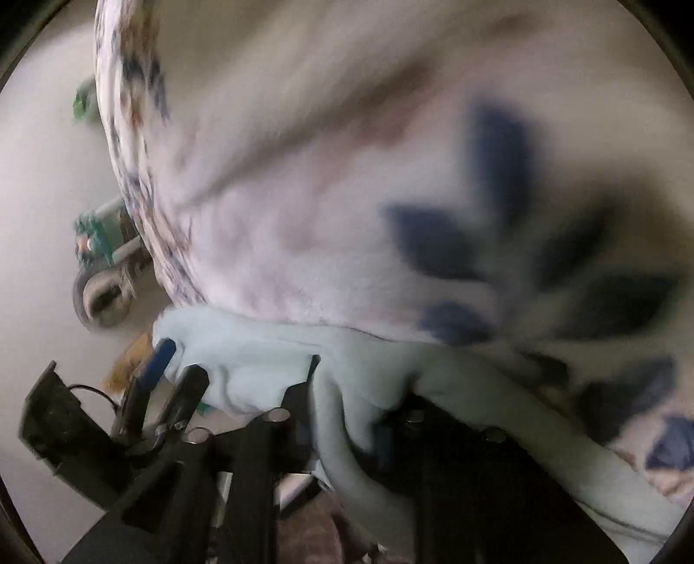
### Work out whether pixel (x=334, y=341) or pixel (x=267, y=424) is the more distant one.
Looking at pixel (x=334, y=341) and pixel (x=267, y=424), the one further back is pixel (x=334, y=341).

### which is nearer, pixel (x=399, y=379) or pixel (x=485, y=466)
Of the two, pixel (x=399, y=379) and pixel (x=485, y=466), the one nearest the camera is pixel (x=485, y=466).

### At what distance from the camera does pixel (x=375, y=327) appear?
The distance between the lens and pixel (x=375, y=327) is 103 millimeters.

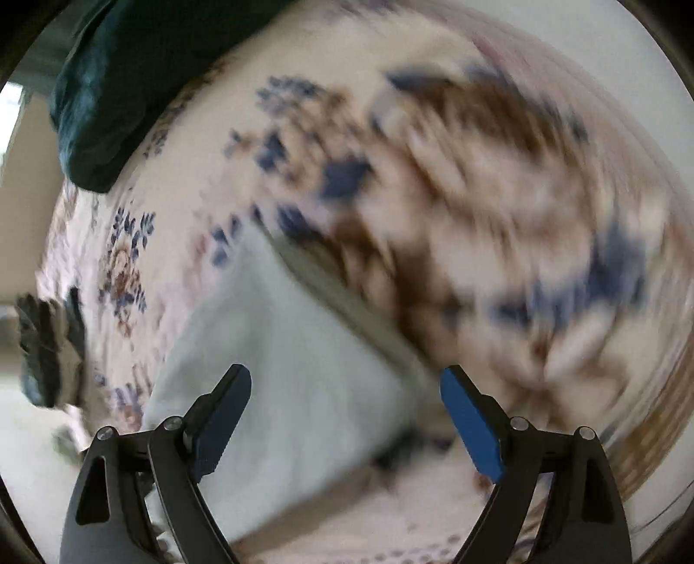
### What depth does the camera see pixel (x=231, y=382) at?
The picture puts pixel (x=231, y=382) at a depth of 96 millimeters.

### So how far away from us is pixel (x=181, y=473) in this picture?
Pixel (x=181, y=473) lies at roughly 47 millimeters from the camera.

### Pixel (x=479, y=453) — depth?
The range from the camera to pixel (x=479, y=453) is 67 millimeters.

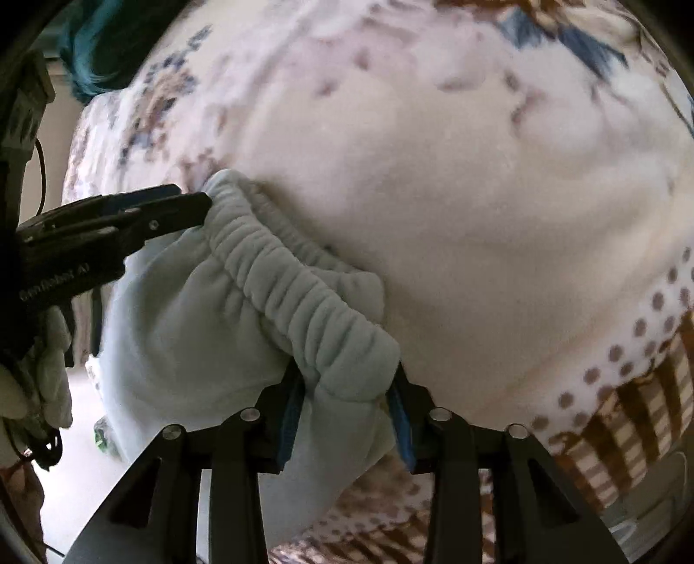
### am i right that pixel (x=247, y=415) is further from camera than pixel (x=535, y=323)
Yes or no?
no

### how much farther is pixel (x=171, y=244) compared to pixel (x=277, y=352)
Seen from the camera, pixel (x=171, y=244) lies further off than pixel (x=277, y=352) by about 22 millimeters.

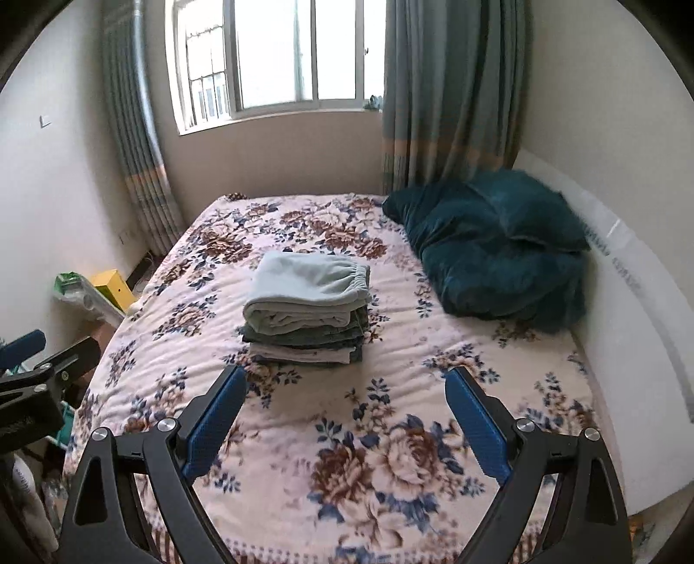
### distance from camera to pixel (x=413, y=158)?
The estimated depth of pixel (x=413, y=158) from the camera is 1332 millimeters.

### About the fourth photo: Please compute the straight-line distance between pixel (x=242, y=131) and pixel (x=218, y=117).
The Euclidean distance from pixel (x=242, y=131) to pixel (x=218, y=117) measures 316 millimeters.

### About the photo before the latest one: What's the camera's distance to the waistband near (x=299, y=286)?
As far as I can tell, the waistband near (x=299, y=286) is 103 millimeters from the camera.

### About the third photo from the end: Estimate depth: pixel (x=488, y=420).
The depth at pixel (x=488, y=420) is 69 millimeters.

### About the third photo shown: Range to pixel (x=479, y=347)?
Pixel (x=479, y=347) sits 114 millimeters from the camera.

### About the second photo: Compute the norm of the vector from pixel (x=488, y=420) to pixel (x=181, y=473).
Going straight from pixel (x=488, y=420) to pixel (x=181, y=473) covers 90 millimeters.

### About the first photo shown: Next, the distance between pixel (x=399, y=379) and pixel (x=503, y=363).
As the crow flies, pixel (x=399, y=379) to pixel (x=503, y=363) is 37 millimeters.

